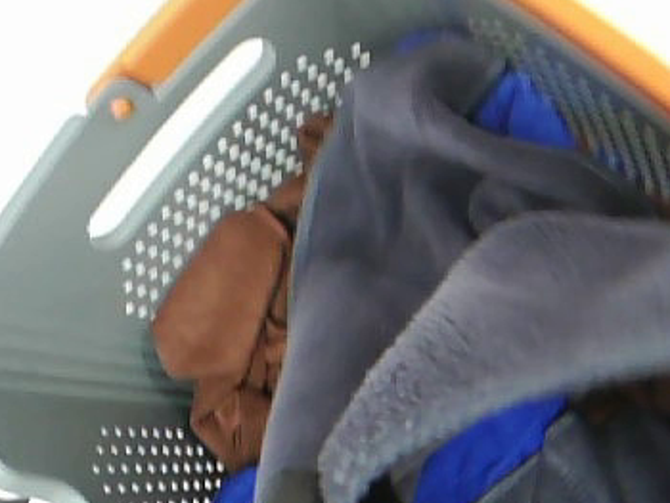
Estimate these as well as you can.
Checking: how far is the spot at pixel (77, 400) from my camera right now?
(1) 43 cm
(2) 22 cm

(1) 43 cm

Estimate depth: the spot at pixel (159, 54).
(1) 23 cm
(2) 36 cm

(2) 36 cm

How far is the spot at pixel (330, 197) away from the spot at pixel (184, 454)?
(1) 26 cm
(2) 45 cm
(3) 78 cm
(4) 15 cm

(4) 15 cm

how far away is the spot at pixel (184, 454) from the camera in this shot
(1) 193 cm
(2) 396 cm
(3) 46 cm
(4) 94 cm

(3) 46 cm

Give me the depth of the spot at pixel (330, 197).
(1) 41 cm
(2) 25 cm

(1) 41 cm

Camera distance of the spot at pixel (167, 205)?
(1) 43 cm
(2) 30 cm

(1) 43 cm

